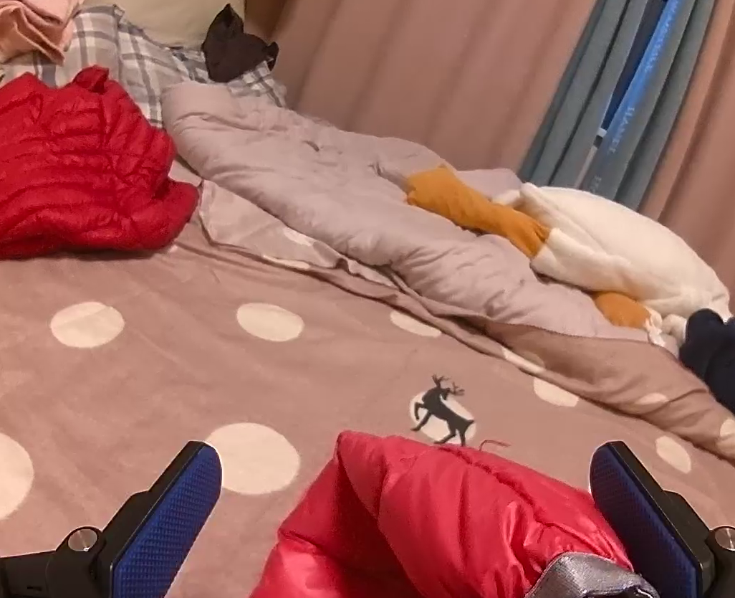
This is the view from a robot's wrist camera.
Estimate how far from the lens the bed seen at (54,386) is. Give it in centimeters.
Around 26.2 cm.
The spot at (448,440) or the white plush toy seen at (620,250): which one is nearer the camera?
The spot at (448,440).
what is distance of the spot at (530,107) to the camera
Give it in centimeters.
Around 120.5 cm.
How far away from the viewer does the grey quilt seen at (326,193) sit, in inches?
Around 28.4 in.
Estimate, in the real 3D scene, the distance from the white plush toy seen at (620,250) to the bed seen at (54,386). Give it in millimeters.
Around 789 mm.
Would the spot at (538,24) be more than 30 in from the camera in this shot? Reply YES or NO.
YES.
